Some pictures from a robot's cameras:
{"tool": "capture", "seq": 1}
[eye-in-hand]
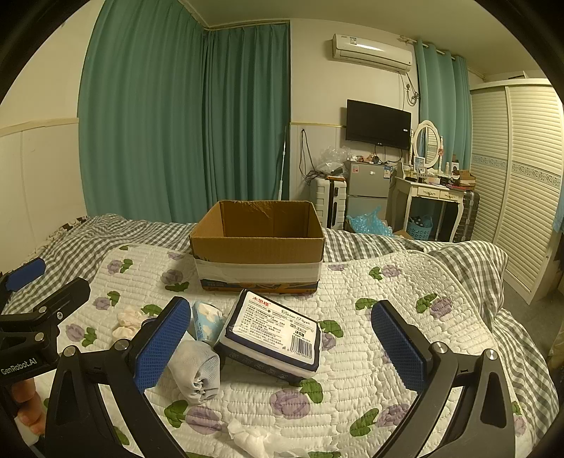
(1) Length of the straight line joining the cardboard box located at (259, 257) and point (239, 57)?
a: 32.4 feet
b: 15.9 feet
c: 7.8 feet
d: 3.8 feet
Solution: c: 7.8 feet
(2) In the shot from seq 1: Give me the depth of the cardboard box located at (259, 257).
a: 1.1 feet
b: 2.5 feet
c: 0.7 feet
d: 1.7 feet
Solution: a: 1.1 feet
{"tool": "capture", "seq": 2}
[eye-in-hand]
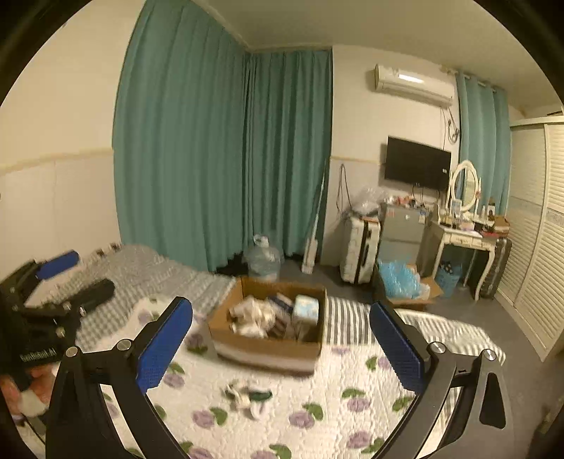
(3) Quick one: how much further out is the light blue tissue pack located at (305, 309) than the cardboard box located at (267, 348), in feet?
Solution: 0.2 feet
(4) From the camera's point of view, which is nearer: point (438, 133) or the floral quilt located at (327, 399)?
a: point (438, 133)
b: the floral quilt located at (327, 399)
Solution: b: the floral quilt located at (327, 399)
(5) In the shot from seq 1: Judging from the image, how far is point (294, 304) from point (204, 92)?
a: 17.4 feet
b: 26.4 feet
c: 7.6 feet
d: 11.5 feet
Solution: c: 7.6 feet
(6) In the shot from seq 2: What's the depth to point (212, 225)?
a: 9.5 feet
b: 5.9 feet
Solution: b: 5.9 feet
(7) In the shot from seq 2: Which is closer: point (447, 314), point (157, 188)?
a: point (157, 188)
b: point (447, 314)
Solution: a: point (157, 188)
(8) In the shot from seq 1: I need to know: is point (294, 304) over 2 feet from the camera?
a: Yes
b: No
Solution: b: No
